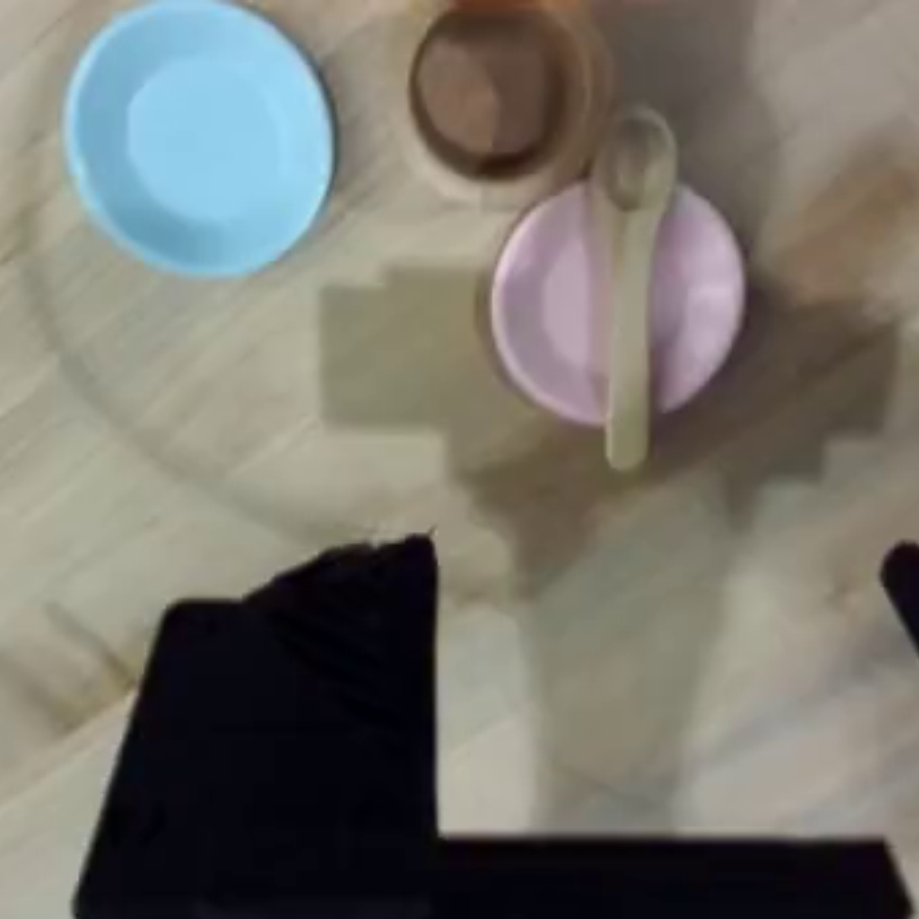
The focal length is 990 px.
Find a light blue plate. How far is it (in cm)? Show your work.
Location: (197, 123)
Edge pixels: (66, 138), (333, 138)
Apparent size = 333 - 66 = 267 px
Real size: about 7.9 cm
Distance = focal length * real size / apparent size = 990 * 7.9 / 267 = 29.3 cm
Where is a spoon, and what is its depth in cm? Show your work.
Location: (640, 153)
Edge pixels: (633, 107), (633, 469)
Apparent size = 469 - 107 = 362 px
Real size: about 11.0 cm
Distance = focal length * real size / apparent size = 990 * 11.0 / 362 = 30.1 cm
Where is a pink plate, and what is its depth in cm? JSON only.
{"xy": [553, 281], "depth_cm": 31.5}
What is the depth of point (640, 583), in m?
0.358
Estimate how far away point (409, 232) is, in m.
0.314
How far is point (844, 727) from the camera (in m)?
0.379
